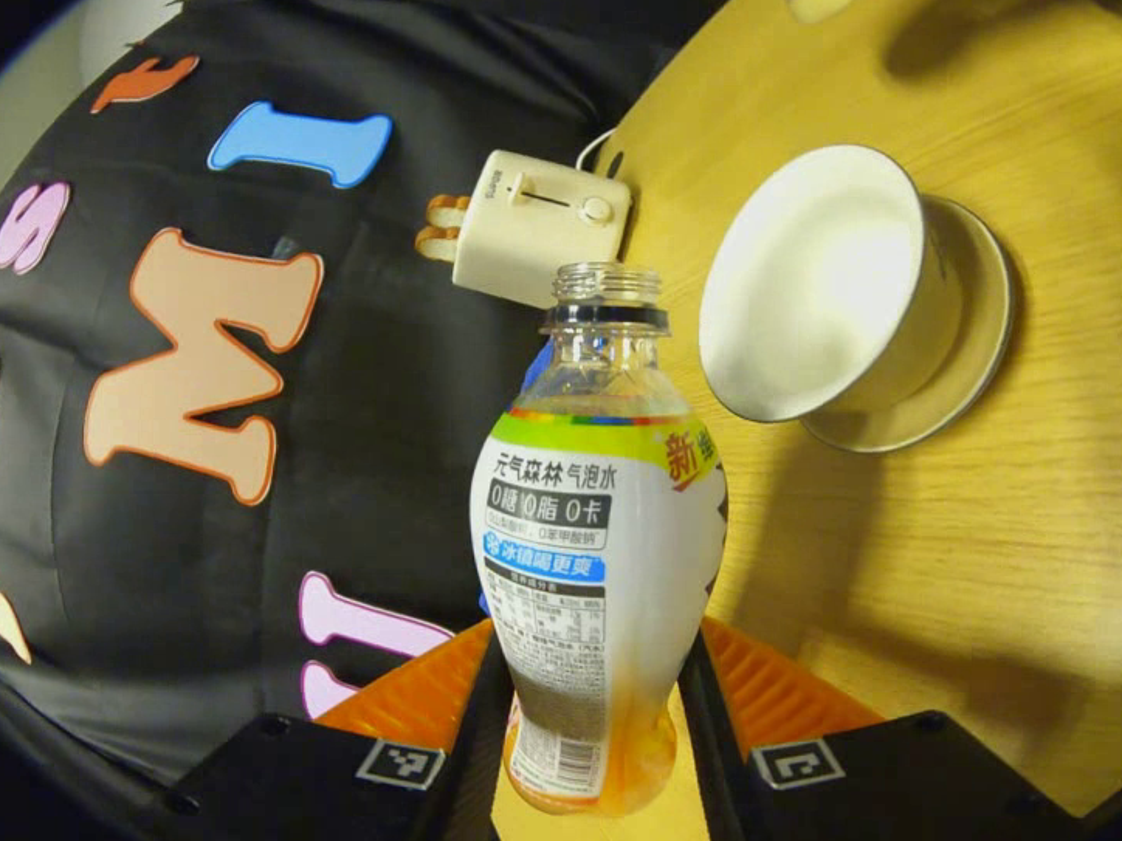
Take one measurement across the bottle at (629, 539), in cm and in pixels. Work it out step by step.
True size ≈ 5.0 cm
Edges: (473, 539), (722, 539)
Apparent size = 722 − 473 = 249 px
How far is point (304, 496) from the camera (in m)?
0.517
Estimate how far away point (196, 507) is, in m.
0.455
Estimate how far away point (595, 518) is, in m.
0.084
